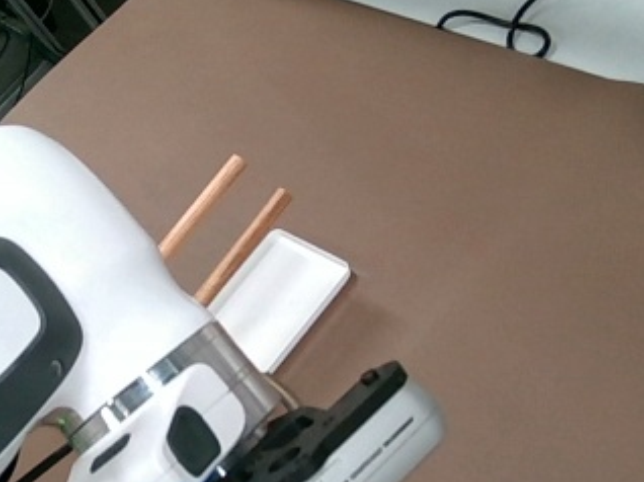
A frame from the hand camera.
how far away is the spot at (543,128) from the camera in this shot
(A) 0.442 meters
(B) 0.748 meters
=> B
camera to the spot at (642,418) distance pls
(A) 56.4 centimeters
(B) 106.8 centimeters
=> A
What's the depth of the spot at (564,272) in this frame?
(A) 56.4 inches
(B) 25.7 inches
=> B
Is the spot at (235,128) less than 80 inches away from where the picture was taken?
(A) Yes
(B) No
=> A
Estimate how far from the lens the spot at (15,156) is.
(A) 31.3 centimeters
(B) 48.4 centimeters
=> A
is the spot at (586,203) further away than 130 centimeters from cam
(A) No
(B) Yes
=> A
